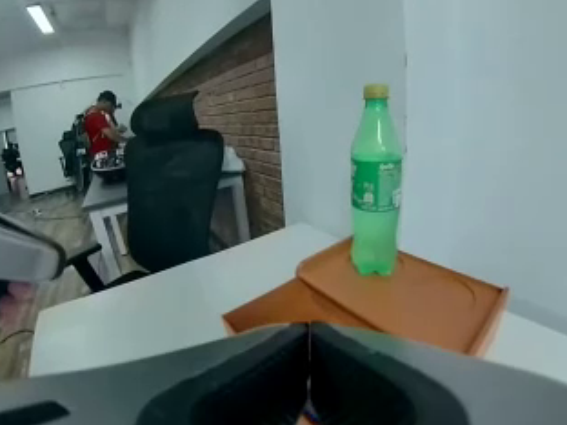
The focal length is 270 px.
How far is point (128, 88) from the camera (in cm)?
433.9
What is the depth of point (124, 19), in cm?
380.2
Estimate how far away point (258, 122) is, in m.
1.212
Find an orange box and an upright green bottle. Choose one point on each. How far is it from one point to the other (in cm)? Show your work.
Orange box: at (431, 298), depth ~ 29.5 cm
Upright green bottle: at (377, 184), depth ~ 30.3 cm
Offset in the image plane ~ 15.0 cm
Depth offset = 30.3 - 29.5 = 0.8 cm
Straight-line distance = sqrt(offset in the image plane**2 + depth offset**2) = sqrt(15.0**2 + 0.8**2) = 15.0 cm
